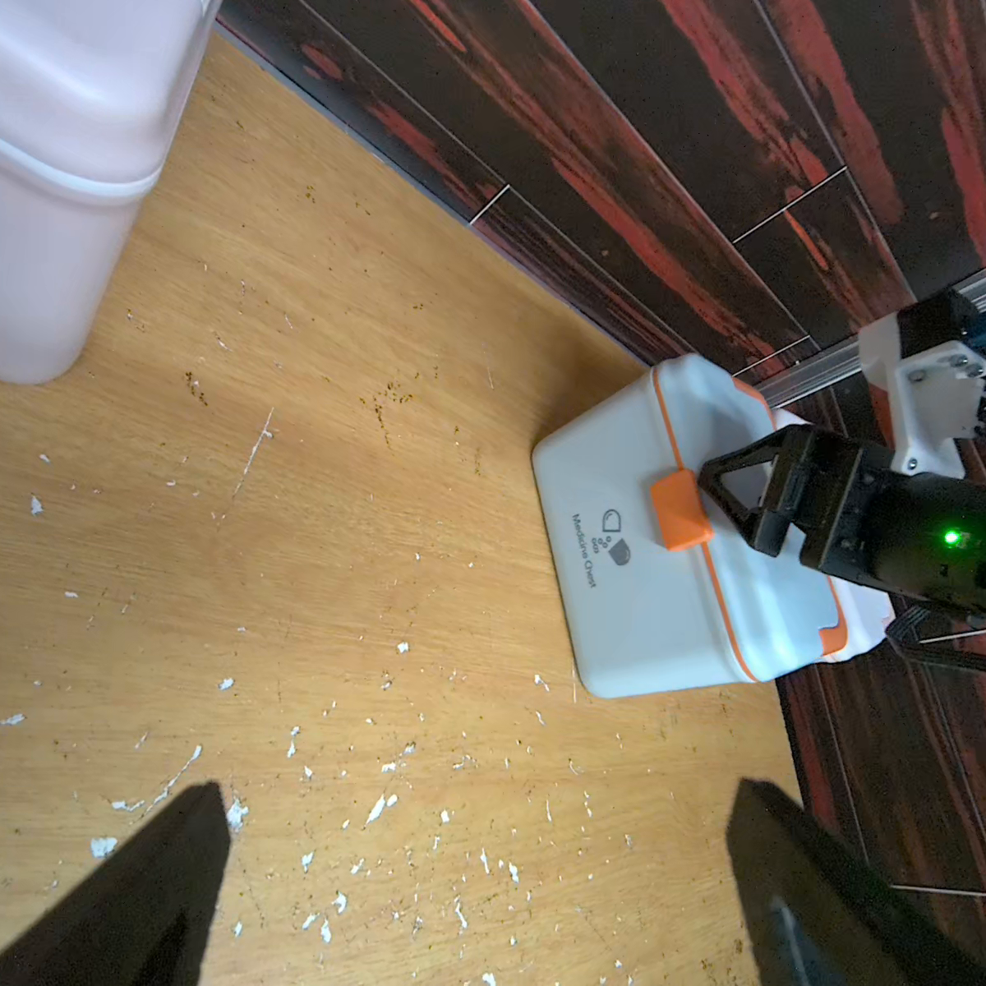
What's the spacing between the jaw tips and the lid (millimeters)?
184 millimeters
